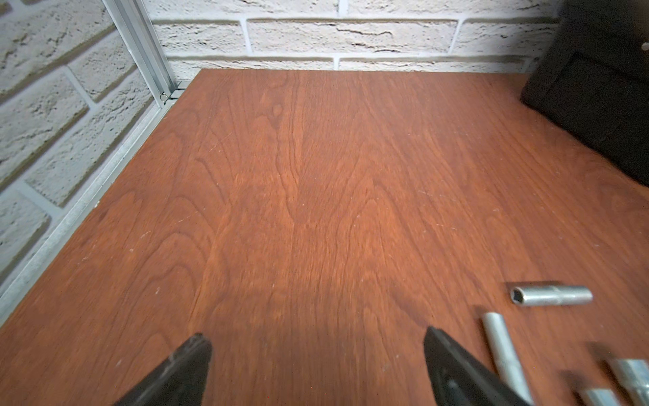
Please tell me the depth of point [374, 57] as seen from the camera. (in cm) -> 38.0 centimetres
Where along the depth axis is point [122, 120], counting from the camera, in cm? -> 32.0 centimetres
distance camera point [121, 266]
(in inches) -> 7.0 inches
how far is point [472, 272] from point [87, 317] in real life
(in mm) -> 277 millimetres
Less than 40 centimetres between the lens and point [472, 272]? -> Yes
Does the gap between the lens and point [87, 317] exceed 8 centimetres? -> Yes
